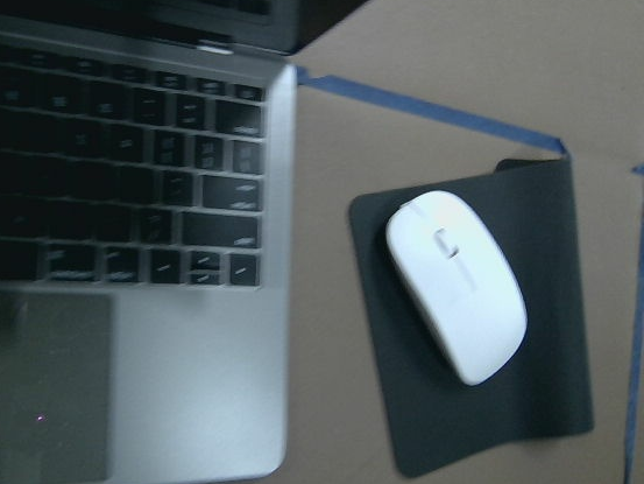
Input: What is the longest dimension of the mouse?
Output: 108 millimeters
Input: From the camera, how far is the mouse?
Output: 297 millimeters
